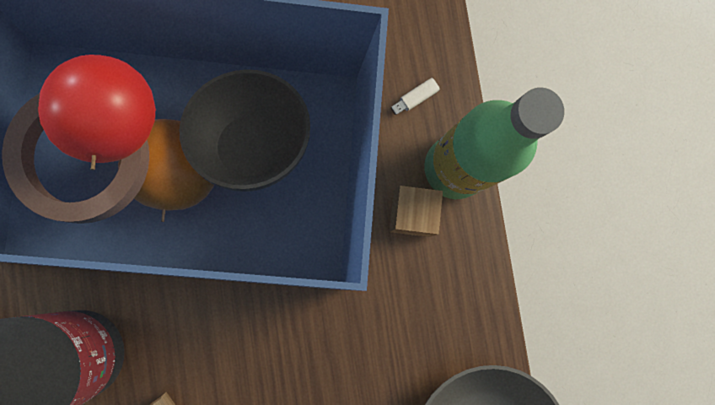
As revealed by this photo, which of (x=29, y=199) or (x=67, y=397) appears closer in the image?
(x=67, y=397)

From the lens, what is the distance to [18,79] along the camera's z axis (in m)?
0.652

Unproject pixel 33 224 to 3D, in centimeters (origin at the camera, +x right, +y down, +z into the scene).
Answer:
(-28.1, 1.9, 66.1)

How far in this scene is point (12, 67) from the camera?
634mm

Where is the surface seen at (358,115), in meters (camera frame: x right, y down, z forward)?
(0.001, -0.074, 0.651)

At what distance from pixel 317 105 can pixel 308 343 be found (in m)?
0.215

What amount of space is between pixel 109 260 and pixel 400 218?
0.256 metres

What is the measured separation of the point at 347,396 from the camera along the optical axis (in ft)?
2.220

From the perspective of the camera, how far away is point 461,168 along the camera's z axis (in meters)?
0.593

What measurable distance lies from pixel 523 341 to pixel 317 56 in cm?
31.6

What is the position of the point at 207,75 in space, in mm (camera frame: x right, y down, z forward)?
(-136, -115, 692)

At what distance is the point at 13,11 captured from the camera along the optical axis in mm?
599

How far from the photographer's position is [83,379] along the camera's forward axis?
1.705ft

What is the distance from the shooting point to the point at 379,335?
2.249ft

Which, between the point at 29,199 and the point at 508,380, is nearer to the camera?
the point at 29,199

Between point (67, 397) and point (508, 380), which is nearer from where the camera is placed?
point (67, 397)

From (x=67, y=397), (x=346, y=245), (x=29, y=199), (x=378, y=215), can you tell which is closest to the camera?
(x=67, y=397)

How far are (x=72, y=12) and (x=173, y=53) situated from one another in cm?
10.5

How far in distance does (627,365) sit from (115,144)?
3.525 ft

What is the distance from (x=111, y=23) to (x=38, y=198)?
0.151 metres

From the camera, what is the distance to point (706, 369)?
1339 mm

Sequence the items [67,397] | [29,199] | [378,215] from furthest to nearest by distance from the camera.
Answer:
[378,215], [29,199], [67,397]

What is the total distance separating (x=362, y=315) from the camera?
27.00 inches
